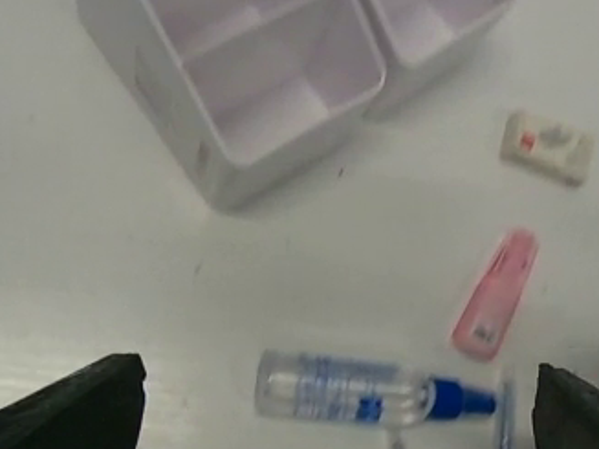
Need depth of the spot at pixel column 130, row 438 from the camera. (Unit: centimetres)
14.5 cm
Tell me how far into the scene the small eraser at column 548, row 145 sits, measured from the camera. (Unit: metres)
0.438 m
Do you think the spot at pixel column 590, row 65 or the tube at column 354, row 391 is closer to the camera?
The tube at column 354, row 391
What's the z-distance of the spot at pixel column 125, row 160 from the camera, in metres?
0.394 m
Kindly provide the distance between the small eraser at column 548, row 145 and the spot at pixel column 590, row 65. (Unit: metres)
0.089 m
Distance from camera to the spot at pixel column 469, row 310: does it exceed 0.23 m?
Yes
